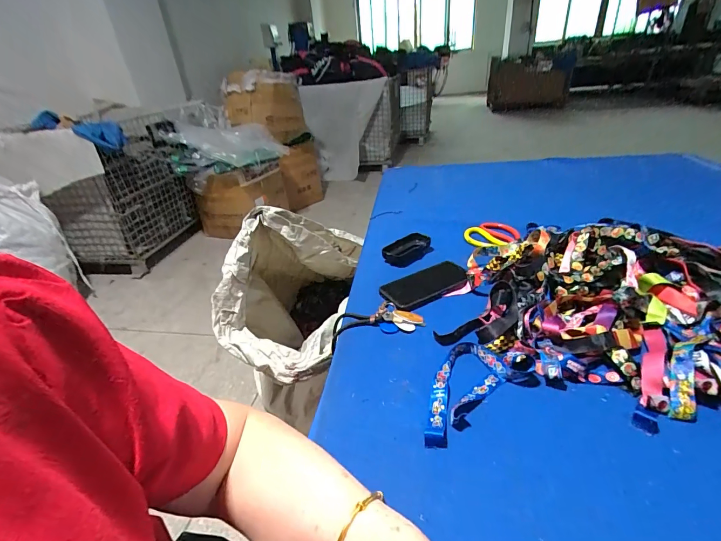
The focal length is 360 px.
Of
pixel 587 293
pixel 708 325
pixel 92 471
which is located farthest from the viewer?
pixel 587 293

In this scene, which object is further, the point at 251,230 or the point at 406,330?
the point at 251,230

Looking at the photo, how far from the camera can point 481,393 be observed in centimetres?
43.6

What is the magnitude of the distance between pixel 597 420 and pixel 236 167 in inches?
87.10

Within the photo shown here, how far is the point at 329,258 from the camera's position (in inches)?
40.98

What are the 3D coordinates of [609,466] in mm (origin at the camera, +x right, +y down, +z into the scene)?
(249, 196, 360)

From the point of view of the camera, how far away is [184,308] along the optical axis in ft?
6.809

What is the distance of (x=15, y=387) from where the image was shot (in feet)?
0.620

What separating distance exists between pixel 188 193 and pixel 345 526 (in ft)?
8.537

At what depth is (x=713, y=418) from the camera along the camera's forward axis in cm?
38.5

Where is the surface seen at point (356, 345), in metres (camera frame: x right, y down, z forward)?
(-0.006, 0.112, 0.534)

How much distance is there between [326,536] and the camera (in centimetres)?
27.0

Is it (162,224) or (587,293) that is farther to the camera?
(162,224)

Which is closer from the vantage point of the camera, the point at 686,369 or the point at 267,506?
the point at 267,506

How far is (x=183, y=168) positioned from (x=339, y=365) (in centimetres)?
220.9

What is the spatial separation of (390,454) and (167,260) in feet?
7.786

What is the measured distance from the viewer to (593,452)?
1.223 feet

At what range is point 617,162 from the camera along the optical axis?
1.193m

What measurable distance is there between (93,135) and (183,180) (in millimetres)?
593

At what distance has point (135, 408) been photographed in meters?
0.240

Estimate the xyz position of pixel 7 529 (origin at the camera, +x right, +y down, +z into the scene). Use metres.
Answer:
(-0.166, 0.122, 0.169)

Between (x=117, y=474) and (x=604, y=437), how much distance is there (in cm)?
44.5

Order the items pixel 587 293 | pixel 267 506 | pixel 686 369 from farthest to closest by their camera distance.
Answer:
pixel 587 293, pixel 686 369, pixel 267 506
